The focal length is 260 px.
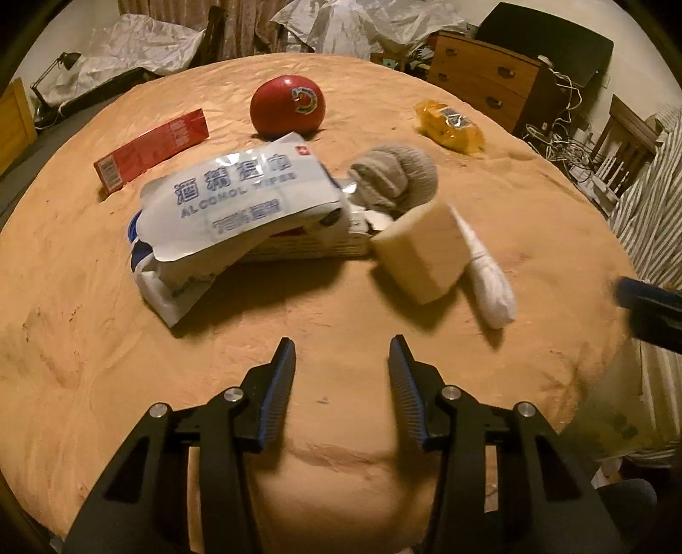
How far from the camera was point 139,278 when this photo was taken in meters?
0.11

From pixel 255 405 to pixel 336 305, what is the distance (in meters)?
0.07

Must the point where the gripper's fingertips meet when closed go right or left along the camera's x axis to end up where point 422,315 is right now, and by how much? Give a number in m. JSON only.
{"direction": "right", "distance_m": 0.043}

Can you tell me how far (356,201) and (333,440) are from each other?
13.0cm

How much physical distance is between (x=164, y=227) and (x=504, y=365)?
18.4cm

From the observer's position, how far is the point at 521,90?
705mm

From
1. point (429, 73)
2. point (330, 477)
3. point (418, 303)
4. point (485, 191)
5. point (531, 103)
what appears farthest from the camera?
point (429, 73)

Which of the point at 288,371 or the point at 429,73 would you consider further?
the point at 429,73

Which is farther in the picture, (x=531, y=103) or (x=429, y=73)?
(x=429, y=73)

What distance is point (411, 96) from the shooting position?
17.39 inches

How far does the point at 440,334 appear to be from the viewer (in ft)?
0.43

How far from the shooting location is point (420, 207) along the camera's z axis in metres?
0.12

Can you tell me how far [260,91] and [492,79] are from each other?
1.29 meters

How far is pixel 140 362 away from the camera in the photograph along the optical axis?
9.8 cm

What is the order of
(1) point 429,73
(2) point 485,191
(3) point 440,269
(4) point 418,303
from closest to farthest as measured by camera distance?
1. (3) point 440,269
2. (4) point 418,303
3. (2) point 485,191
4. (1) point 429,73

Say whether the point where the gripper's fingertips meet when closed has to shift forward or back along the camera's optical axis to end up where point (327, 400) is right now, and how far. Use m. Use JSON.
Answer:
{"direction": "back", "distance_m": 0.025}

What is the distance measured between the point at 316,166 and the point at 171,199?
7.1 centimetres

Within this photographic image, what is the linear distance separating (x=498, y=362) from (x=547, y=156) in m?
1.09

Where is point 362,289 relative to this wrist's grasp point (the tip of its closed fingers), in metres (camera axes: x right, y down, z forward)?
(0.011, -0.030, 0.012)

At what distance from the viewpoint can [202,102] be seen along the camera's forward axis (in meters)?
0.34

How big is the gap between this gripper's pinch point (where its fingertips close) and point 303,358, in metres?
0.02

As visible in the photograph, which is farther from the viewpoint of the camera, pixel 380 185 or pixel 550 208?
pixel 550 208

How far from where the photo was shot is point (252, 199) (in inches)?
4.10

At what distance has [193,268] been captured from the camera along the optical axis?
0.10m

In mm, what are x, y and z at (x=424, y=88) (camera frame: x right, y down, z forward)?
(214, -507, 522)

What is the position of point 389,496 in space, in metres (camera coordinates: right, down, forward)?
(0.020, 0.091, 0.081)

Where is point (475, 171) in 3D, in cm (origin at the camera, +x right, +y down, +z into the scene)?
(14.4, -12.0, 24.1)
